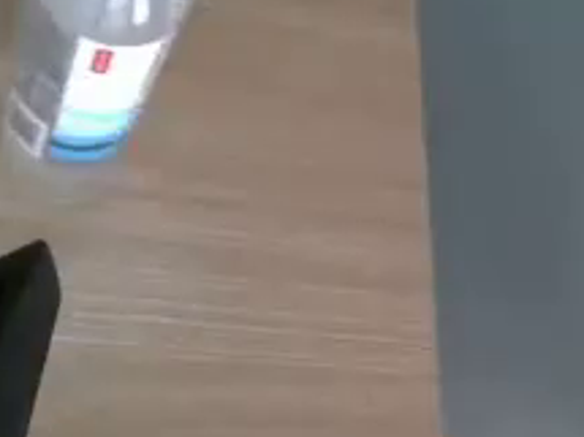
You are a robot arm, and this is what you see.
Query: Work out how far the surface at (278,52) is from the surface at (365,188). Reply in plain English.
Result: The distance from the surface at (278,52) to the surface at (365,188) is 0.095 meters.
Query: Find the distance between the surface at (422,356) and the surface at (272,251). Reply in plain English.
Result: The distance from the surface at (422,356) to the surface at (272,251) is 0.105 meters.
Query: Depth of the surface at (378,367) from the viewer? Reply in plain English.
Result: The surface at (378,367) is at a depth of 0.496 meters.
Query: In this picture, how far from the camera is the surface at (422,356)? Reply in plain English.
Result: Measured from the camera, the surface at (422,356) is 0.503 meters away.
